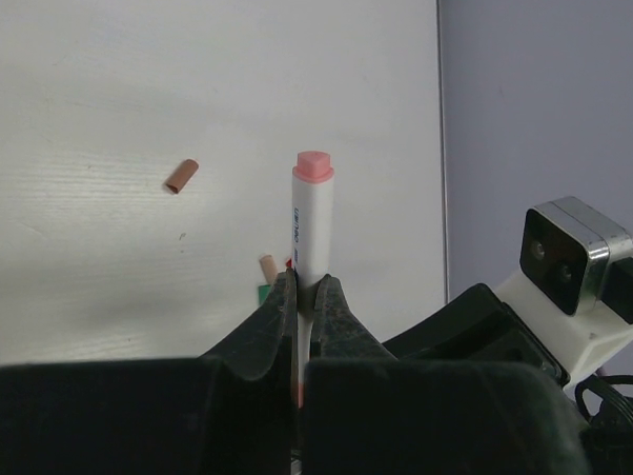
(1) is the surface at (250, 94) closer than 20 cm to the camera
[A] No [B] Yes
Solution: [A]
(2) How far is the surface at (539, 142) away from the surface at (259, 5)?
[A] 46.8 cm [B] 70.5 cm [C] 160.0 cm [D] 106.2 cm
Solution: [A]
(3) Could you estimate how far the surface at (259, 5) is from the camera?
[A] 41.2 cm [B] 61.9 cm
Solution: [A]
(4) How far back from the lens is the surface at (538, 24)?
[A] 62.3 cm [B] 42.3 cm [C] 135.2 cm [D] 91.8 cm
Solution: [A]
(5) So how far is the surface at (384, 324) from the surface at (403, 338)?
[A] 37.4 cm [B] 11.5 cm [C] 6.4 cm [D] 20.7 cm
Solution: [A]
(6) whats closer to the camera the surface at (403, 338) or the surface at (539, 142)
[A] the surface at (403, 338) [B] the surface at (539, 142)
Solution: [A]
